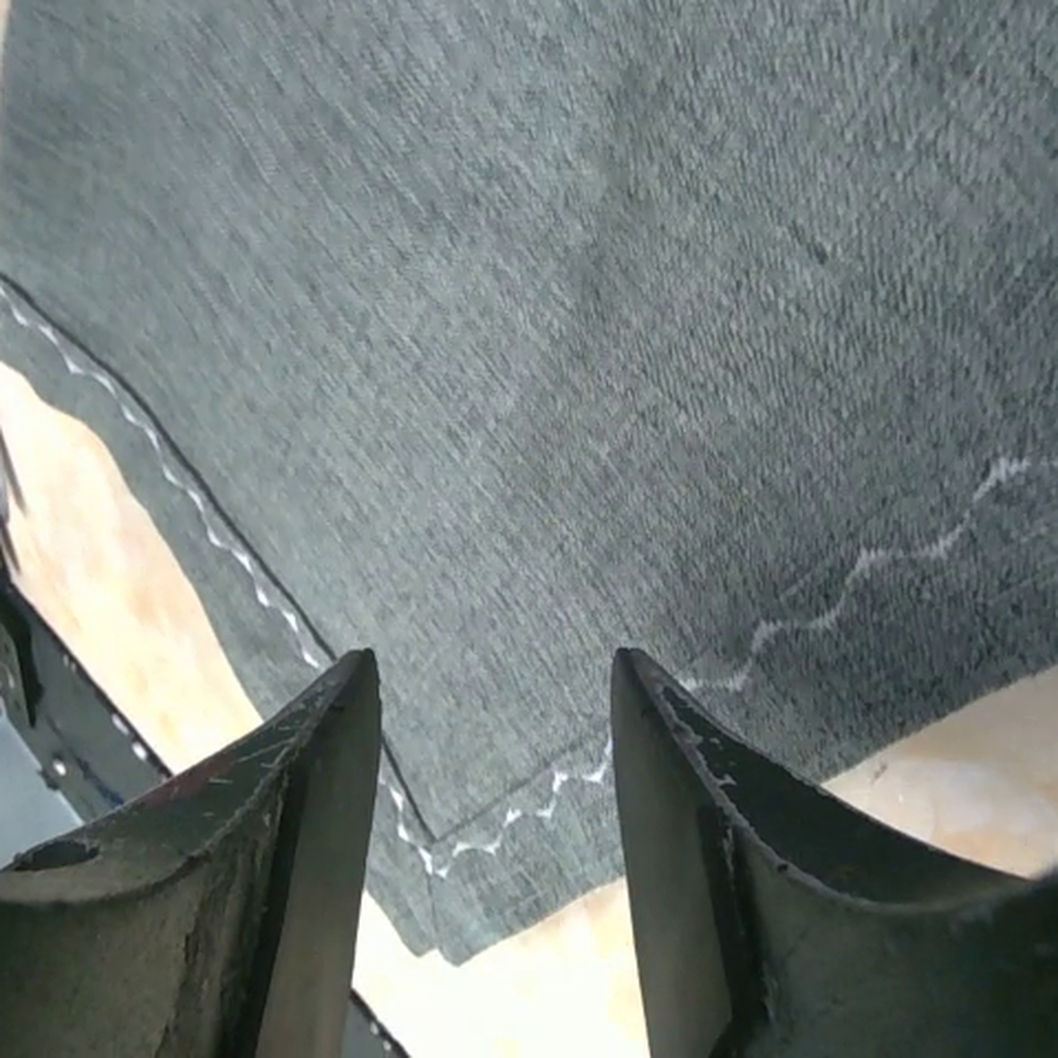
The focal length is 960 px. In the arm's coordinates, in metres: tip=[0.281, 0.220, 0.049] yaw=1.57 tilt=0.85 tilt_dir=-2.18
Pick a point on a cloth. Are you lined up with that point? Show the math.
Cloth: at (814, 342)
Spot straight below the gripper: (625, 594)
Offset right in the picture ≈ 0.030 m
Offset up in the picture ≈ 0.050 m
Picture right, in the arm's axes = (cos(yaw), sin(yaw)) = (cos(1.57), sin(1.57)) = (0.001, 1.000)
Picture up, in the arm's axes = (-sin(yaw), cos(yaw)) = (-1.000, 0.001)
Move = offset right × picture right + offset up × picture up = 0.030 × (0.001, 1.000) + 0.050 × (-1.000, 0.001) = (-0.050, 0.030) m
New position = tip + move = (0.281, 0.220) + (-0.050, 0.030) = (0.231, 0.250) m
Length of the move = √((-0.050)² + 0.030²) = 0.058 m
Lined up (within 0.02 m)? 0.058 ≥ 0.02, so no
